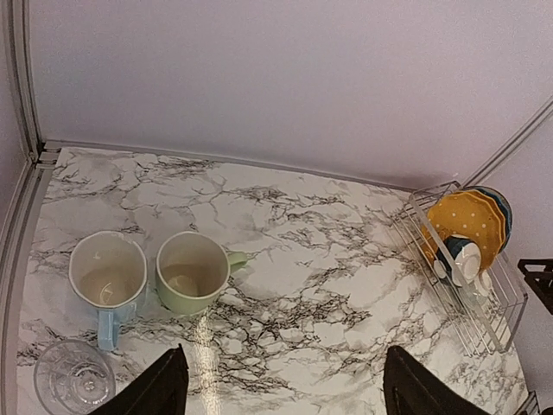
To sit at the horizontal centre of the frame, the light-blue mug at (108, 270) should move right.
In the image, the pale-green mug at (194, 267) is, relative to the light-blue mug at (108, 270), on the right.
